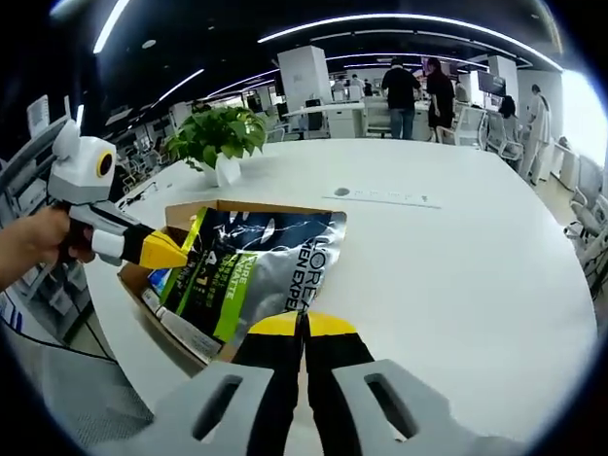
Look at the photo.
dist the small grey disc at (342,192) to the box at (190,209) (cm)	37.6
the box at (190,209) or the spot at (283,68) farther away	spot at (283,68)
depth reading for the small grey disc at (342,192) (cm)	51.5
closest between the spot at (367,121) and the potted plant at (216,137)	potted plant at (216,137)
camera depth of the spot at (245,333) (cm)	13.0
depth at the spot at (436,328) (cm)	19.8
